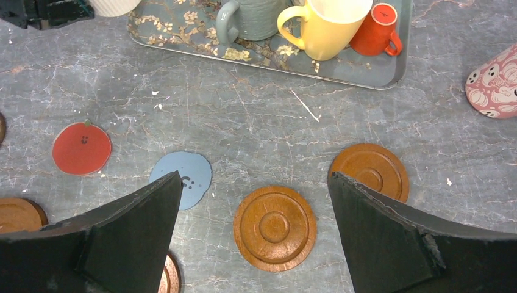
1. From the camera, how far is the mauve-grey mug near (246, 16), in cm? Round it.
37 centimetres
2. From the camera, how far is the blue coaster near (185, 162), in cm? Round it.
38 centimetres
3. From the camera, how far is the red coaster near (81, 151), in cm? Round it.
38 centimetres
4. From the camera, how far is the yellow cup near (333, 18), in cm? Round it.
33 centimetres
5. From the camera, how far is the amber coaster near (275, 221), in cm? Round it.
35 centimetres
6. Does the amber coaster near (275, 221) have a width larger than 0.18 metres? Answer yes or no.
no
